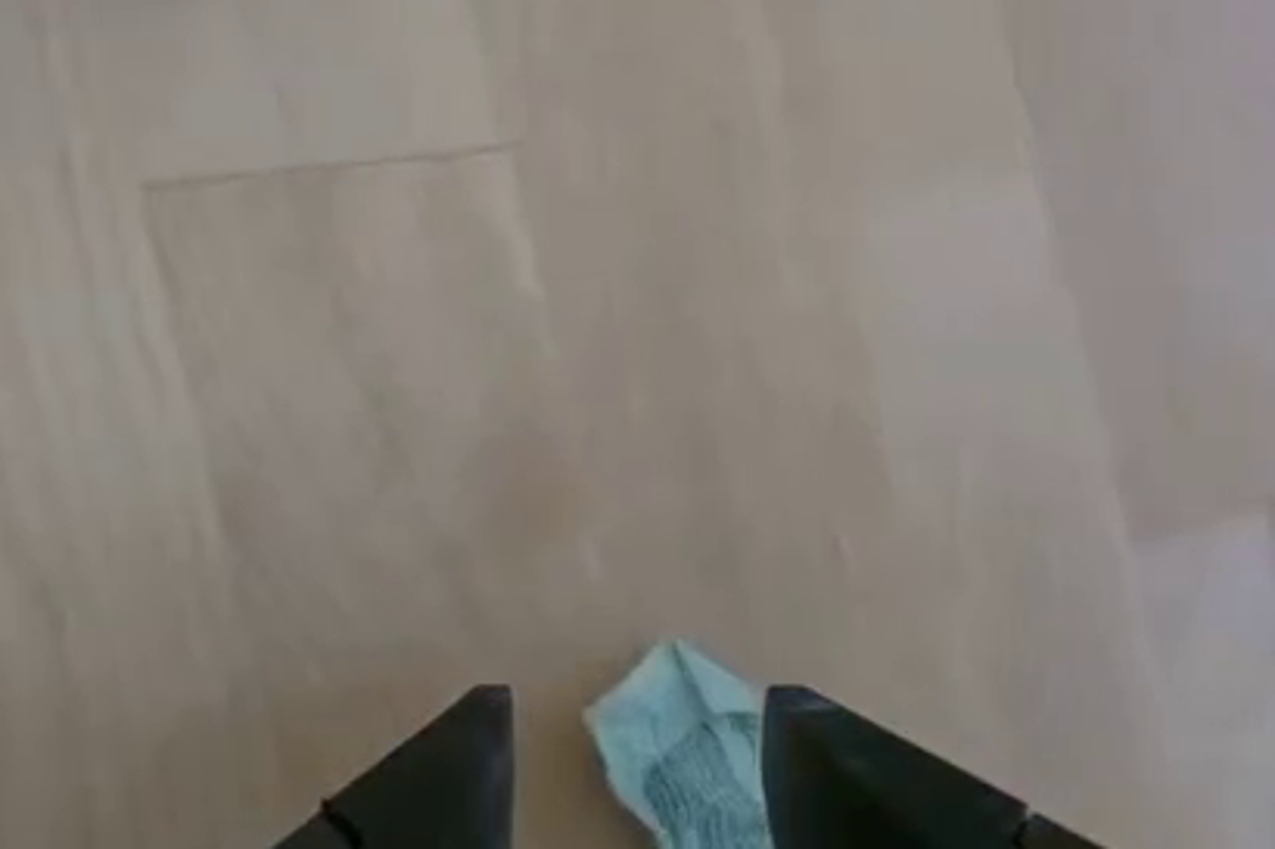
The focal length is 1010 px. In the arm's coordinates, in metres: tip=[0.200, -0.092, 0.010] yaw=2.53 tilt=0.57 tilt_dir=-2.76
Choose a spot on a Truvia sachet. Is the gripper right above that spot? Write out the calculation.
Truvia sachet: pixel (695, 835)
Spot straight below the gripper: (562, 715)
Error right in the image ≈ 0.018 m
Error up in the image ≈ -0.015 m
Image right, in the arm's axes = (cos(yaw), sin(yaw)) = (cos(2.53), sin(2.53)) = (-0.819, 0.574)
Image up, in the arm's axes = (-sin(yaw), cos(yaw)) = (-0.574, -0.819)
Move = error right · image right + error up · image up = 0.018 · (-0.819, 0.574) + (-0.015) · (-0.574, -0.819) = (-0.006, 0.023) m
Target = tip + move = (0.200, -0.092) + (-0.006, 0.023) = (0.194, -0.069) m
Distance to move = √((-0.006)² + 0.023²) = 0.024 m
Lined up (within 0.02 m)? 0.024 ≥ 0.02, so no
